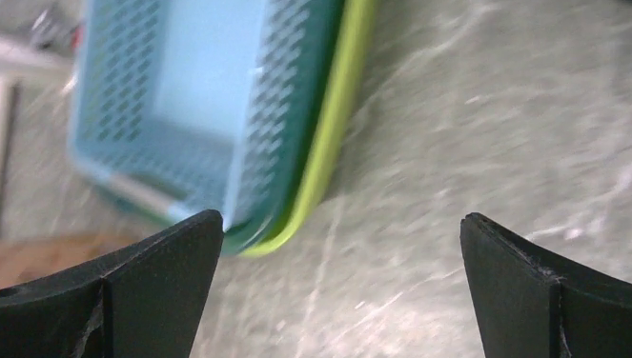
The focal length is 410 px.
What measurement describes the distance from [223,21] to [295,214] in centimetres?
21.7

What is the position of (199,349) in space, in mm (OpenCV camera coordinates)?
(-136, 203, 510)

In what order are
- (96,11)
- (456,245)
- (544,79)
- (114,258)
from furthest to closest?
(96,11), (456,245), (544,79), (114,258)

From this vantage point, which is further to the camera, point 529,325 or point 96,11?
point 96,11

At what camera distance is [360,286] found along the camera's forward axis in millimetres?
403

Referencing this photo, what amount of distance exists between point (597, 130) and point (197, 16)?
1.276 feet

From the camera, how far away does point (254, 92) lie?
11.70 inches

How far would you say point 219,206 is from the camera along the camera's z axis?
13.69 inches

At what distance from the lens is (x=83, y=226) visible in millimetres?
603

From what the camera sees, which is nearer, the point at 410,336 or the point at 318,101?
the point at 318,101

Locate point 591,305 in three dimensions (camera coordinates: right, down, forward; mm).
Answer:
(45, 21, 63)

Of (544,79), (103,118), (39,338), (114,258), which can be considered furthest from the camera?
(103,118)

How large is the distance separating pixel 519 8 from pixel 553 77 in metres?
0.065

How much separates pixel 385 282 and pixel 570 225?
0.169 metres

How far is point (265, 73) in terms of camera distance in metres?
0.298

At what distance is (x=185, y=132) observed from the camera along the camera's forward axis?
463 millimetres

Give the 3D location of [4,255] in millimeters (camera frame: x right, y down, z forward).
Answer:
(-292, 72, 420)

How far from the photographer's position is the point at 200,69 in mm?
440

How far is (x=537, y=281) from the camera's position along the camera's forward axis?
82 mm

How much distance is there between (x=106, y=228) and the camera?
580 mm

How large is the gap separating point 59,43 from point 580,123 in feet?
2.109

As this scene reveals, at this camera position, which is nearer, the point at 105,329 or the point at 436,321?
the point at 105,329

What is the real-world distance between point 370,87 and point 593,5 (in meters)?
0.193
